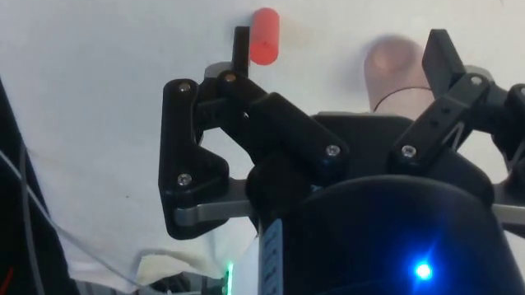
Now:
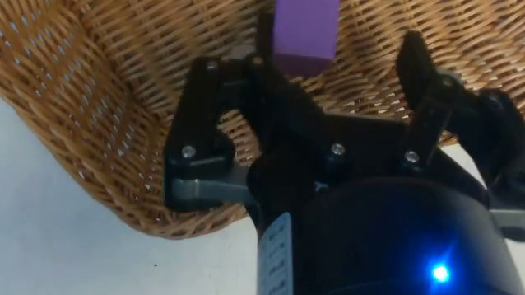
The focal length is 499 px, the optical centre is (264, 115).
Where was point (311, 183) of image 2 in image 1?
moved
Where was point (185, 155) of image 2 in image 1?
moved
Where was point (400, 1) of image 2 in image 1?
out of view
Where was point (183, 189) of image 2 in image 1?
moved
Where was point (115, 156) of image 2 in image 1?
out of view
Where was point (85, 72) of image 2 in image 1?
out of view
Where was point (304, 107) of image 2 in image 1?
moved
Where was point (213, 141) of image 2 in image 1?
moved
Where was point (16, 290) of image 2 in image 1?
out of view
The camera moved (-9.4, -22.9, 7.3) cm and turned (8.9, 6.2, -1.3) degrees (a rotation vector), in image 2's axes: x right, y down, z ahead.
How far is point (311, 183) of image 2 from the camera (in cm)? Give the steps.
In image 1: it moved, so can't triangulate
Depth ≈ 13.6 cm
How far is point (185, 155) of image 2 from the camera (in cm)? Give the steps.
In image 1: it moved, so can't triangulate
Depth ≈ 14.8 cm
